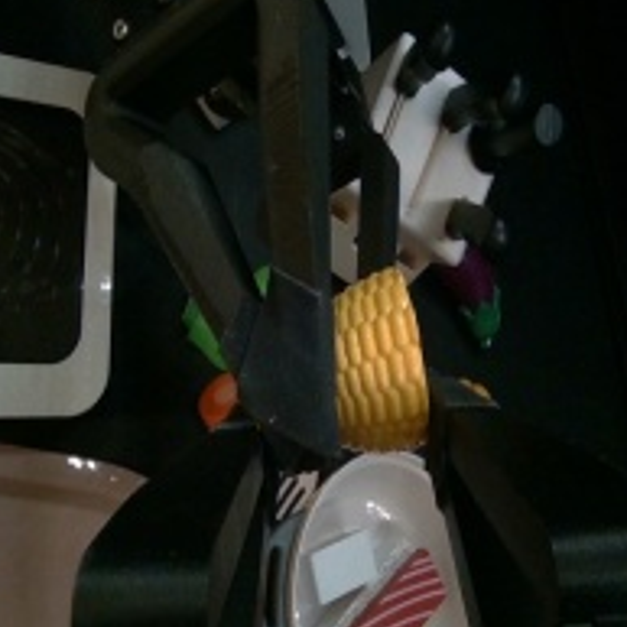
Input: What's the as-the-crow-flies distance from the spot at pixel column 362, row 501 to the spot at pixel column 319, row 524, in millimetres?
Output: About 32 millimetres, straight-line.
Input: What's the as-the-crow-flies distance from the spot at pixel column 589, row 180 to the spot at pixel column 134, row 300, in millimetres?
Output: About 434 millimetres, straight-line.
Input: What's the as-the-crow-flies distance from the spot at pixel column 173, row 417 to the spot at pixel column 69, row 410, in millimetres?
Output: About 53 millimetres, straight-line.
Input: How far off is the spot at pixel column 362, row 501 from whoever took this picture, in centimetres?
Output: It's 30.4 centimetres away.
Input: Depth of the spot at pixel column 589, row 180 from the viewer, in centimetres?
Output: I'd say 49.5 centimetres.
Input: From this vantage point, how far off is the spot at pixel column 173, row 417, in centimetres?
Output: About 28.6 centimetres from the camera.
